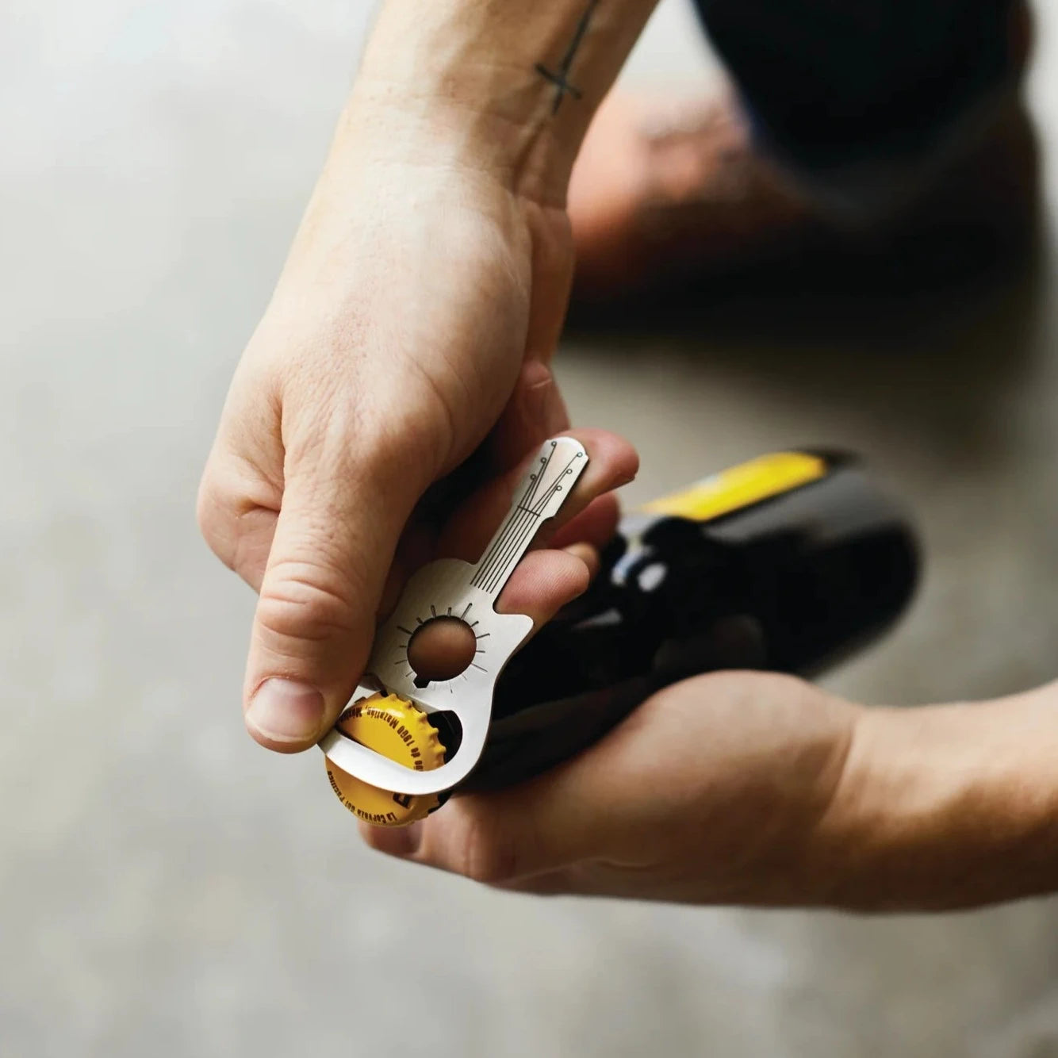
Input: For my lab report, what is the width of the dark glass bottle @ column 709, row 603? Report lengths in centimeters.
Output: Somewhere near 5.2 cm.
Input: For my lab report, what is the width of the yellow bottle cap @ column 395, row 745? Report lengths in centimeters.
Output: Somewhere near 2.8 cm.
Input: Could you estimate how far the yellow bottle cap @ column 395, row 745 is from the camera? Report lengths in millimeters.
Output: It's 382 mm away.
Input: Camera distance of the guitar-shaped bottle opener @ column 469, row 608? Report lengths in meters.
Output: Roughly 0.410 m from the viewpoint.
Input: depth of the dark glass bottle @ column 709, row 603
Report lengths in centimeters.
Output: Roughly 49.3 cm.
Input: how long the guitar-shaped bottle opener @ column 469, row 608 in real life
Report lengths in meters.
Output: I'd put the guitar-shaped bottle opener @ column 469, row 608 at 0.090 m.
